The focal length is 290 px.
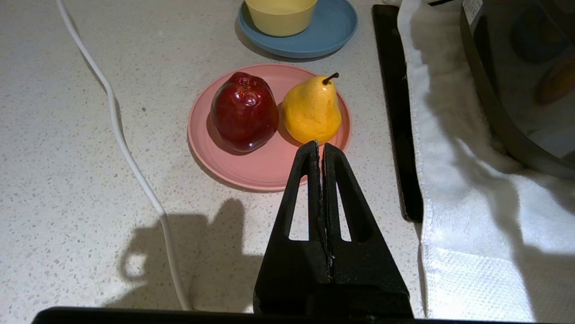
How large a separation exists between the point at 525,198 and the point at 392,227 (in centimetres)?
15.6

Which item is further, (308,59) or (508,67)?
(308,59)

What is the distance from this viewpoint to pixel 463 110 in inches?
16.09

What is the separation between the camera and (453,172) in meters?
0.35

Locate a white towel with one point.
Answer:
(453, 189)

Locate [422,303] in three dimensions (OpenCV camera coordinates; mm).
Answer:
(128, 130, 277)

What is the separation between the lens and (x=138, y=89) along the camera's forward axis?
39.8cm

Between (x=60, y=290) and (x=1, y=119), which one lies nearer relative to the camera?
(x=60, y=290)

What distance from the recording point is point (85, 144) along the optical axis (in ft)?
1.13

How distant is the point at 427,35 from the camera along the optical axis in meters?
0.49

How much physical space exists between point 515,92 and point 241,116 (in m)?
0.30

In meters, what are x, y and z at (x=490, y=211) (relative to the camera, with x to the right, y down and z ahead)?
(0.222, 0.050, 0.318)

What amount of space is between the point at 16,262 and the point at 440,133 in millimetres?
490

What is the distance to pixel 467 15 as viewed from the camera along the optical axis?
1.325 ft

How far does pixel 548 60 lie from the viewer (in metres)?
0.28

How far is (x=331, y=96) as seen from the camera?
30.5 cm

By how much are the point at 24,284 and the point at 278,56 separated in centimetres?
41.2

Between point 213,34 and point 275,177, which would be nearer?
point 275,177
